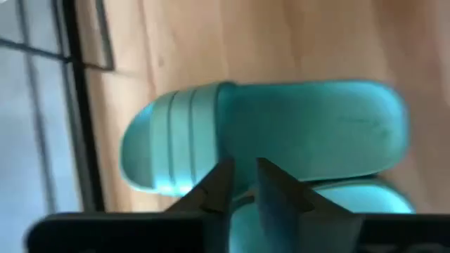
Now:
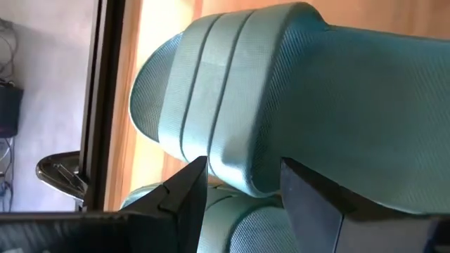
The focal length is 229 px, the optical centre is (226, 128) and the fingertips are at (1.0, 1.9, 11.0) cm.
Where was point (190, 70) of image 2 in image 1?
[164, 129]
